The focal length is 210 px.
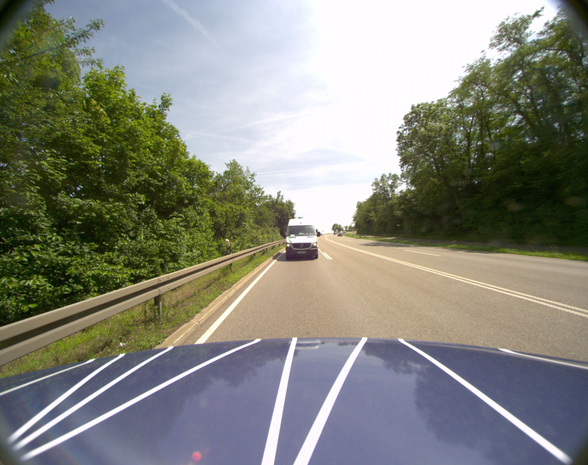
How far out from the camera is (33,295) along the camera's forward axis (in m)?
3.71

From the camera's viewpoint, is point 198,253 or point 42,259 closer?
point 42,259

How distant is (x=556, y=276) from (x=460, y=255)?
5.98m

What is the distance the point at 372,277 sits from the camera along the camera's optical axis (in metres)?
7.48

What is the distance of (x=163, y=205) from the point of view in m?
8.43

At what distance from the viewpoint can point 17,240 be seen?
12.3ft

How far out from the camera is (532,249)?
49.6 ft

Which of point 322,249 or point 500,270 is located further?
point 322,249

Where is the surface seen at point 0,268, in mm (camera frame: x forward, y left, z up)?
(3627, 5178, -582)

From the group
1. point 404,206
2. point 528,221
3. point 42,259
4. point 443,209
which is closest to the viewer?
point 42,259

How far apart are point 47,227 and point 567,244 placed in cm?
2742

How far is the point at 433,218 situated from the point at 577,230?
19465mm

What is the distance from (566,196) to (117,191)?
27.4m

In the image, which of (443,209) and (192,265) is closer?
(192,265)

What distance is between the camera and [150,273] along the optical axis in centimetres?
627

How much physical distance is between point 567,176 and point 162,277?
25.7 m

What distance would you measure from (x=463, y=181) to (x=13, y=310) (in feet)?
118

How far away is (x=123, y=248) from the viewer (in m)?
5.48

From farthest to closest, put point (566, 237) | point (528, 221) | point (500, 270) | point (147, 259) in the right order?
point (528, 221) > point (566, 237) > point (500, 270) > point (147, 259)

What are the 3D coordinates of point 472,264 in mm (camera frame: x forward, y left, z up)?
(9519, -8167, -1381)

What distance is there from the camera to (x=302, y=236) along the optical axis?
1323cm

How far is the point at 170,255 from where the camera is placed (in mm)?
6807

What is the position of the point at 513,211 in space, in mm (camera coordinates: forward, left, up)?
(19304, -20375, 2182)
